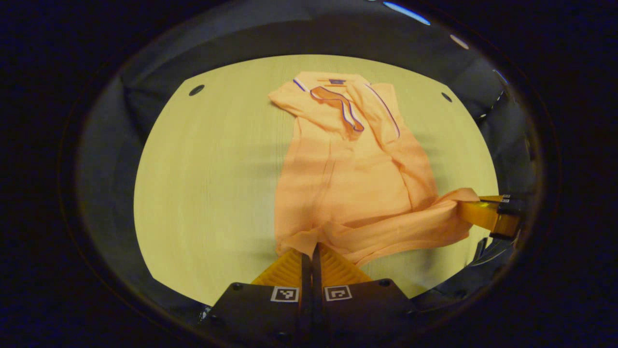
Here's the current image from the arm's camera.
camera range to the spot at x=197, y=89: 17.1 inches
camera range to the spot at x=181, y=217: 11.1 inches
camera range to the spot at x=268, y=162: 13.4 inches
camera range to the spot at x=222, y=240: 10.4 inches
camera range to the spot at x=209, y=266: 9.4 inches
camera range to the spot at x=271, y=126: 14.9 inches
